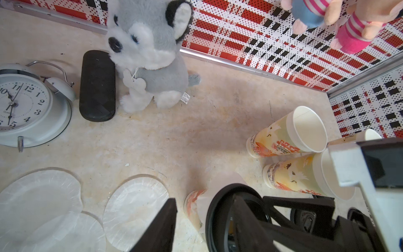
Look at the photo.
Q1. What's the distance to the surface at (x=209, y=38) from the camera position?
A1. It's 0.48 m away.

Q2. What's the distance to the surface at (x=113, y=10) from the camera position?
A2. It's 0.19 m away.

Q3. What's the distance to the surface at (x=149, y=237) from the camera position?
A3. It's 0.06 m away.

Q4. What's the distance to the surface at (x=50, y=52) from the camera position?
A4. It's 0.32 m away.

